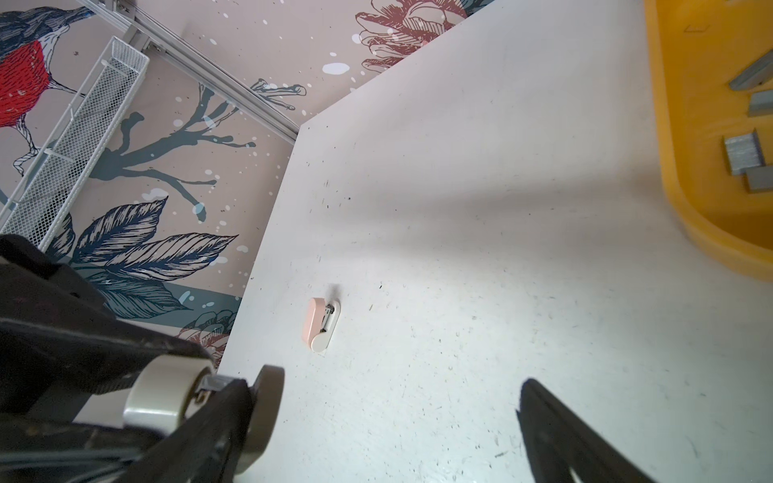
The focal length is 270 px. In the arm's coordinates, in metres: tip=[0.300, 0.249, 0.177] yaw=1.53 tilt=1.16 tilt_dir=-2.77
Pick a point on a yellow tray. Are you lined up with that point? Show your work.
Yellow tray: at (696, 36)
Going straight down, the gripper lands at: (534, 398)
Error right in the image ≈ 0.177 m
Error up in the image ≈ 0.220 m
Image right, in the arm's axes = (cos(yaw), sin(yaw)) = (cos(1.53), sin(1.53)) = (0.041, 0.999)
Image up, in the arm's axes = (-sin(yaw), cos(yaw)) = (-0.999, 0.041)
Move = error right × image right + error up × image up = 0.177 × (0.041, 0.999) + 0.220 × (-0.999, 0.041) = (-0.213, 0.186) m
Target = tip + move = (0.300, 0.249) + (-0.213, 0.186) = (0.087, 0.435) m
Length of the move = √((-0.213)² + 0.186²) = 0.283 m
Lined up (within 0.02 m)? 0.283 ≥ 0.02, so no
